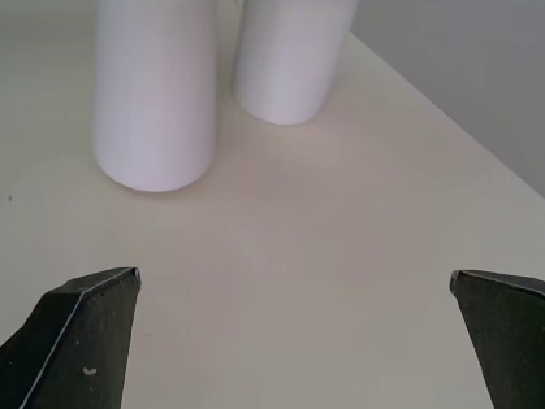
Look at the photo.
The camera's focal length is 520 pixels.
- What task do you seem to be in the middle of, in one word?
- Grasping
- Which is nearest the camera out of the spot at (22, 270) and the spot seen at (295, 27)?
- The spot at (22, 270) is closest.
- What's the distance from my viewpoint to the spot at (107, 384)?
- Estimated at 0.082 metres.
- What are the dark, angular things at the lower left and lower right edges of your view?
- They look like the two fingers of your own gripper.
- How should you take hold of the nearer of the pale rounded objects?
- Line your open fingers up on either side of it and close them gently so it doesn't tip or slip.
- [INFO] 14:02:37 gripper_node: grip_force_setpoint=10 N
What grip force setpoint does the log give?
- The log gives a grip force setpoint of 10 N.
